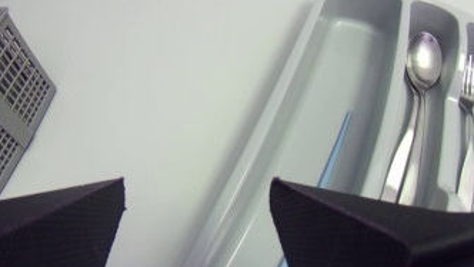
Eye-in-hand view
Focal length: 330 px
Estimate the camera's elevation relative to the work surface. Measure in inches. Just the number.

9.4

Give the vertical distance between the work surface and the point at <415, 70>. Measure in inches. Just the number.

0.7

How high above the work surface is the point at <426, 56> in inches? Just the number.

0.9

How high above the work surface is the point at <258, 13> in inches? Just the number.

0.0

